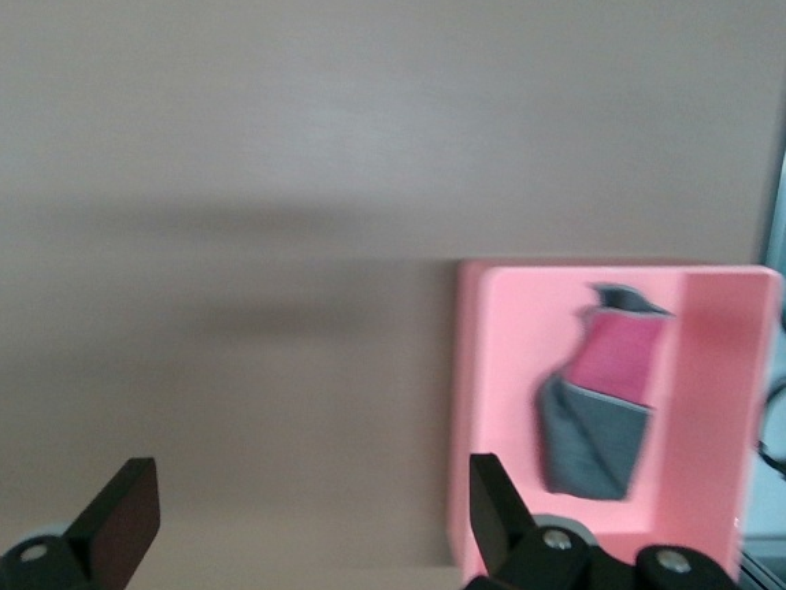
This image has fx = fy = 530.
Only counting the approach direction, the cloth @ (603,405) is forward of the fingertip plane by 32.0 cm.
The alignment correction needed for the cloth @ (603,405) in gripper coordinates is 25.1 cm to the right and 10.6 cm down.
